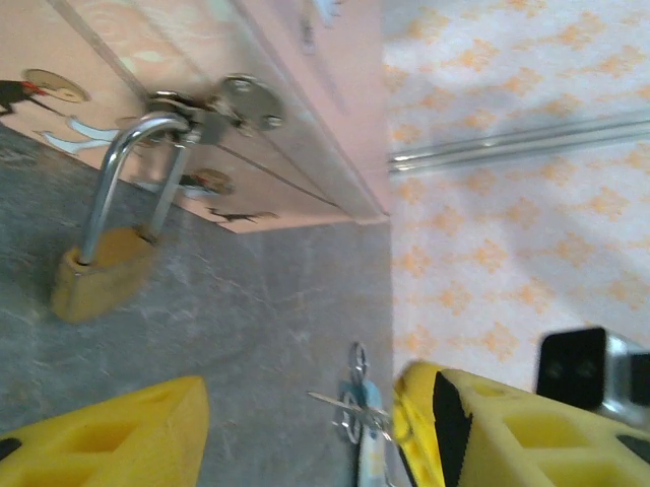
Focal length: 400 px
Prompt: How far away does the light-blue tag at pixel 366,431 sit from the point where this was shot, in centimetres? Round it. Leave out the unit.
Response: 38

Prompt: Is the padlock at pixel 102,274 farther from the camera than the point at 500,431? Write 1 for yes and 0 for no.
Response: 1

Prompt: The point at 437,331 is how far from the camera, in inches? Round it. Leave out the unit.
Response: 26

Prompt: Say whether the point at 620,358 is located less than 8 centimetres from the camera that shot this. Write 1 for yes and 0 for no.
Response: 0

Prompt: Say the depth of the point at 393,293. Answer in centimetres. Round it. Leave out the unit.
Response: 71

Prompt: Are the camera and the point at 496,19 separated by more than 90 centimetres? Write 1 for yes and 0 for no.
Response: 0

